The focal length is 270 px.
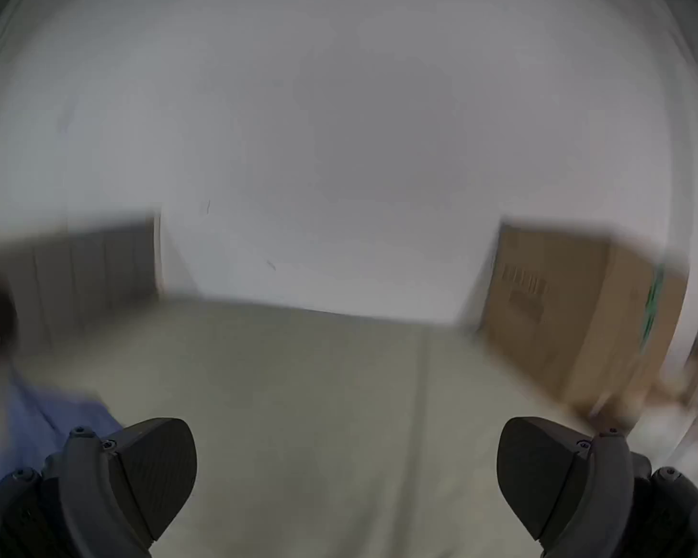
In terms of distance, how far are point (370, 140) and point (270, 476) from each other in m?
1.071

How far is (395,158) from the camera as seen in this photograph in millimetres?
974

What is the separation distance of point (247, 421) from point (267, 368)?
211 millimetres

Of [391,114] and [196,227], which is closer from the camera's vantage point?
[391,114]

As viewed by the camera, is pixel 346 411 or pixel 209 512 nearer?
pixel 209 512

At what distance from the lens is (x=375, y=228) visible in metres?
1.040

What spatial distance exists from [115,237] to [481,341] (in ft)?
4.640

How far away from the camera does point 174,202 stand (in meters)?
1.060

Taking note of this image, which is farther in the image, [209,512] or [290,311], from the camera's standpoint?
[290,311]

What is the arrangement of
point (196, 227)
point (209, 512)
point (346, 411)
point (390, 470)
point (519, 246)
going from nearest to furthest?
point (209, 512) → point (390, 470) → point (346, 411) → point (519, 246) → point (196, 227)

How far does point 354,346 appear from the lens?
0.831m

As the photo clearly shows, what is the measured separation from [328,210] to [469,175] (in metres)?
0.578

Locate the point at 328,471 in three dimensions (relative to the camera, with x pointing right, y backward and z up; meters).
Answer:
(-0.033, -0.374, -0.316)

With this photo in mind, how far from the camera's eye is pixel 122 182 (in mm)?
1044

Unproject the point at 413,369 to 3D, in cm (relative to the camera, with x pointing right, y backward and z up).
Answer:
(17.3, -68.7, -24.1)

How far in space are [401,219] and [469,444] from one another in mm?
815

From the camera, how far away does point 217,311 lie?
3.655 feet

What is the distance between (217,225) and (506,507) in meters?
1.279

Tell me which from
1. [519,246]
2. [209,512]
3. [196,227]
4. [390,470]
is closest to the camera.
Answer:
[209,512]

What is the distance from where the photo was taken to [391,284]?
1.084m

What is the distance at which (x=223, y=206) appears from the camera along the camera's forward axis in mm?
1054

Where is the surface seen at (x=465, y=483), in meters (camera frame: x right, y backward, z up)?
(0.189, -0.326, -0.322)

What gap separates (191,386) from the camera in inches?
22.74
